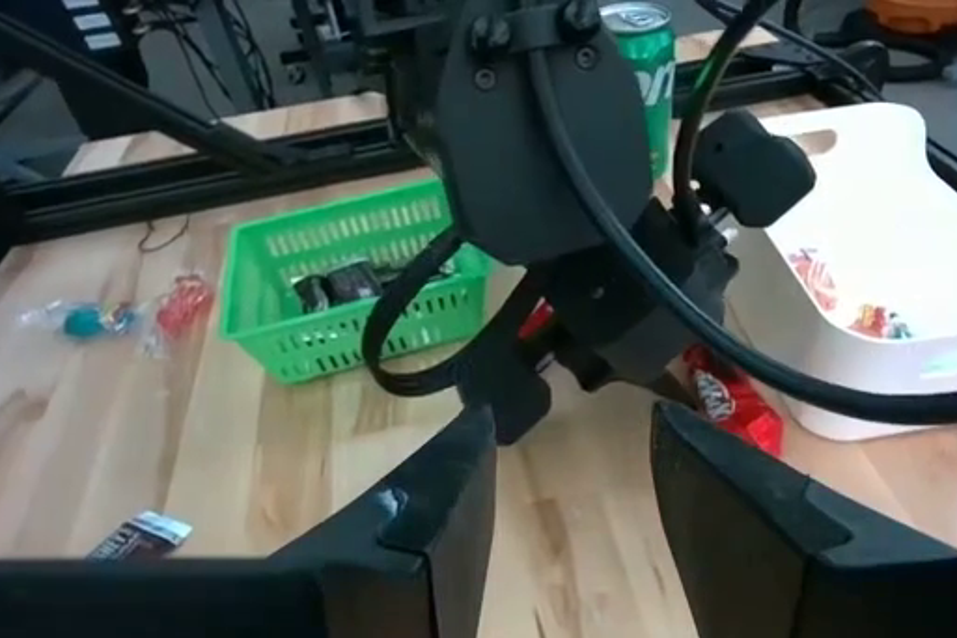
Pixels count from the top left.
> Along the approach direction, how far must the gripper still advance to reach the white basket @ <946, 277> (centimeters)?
24.5
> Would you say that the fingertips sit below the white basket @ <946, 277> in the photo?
yes
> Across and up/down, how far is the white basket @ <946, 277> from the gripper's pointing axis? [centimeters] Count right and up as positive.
(+23.3, -3.9)
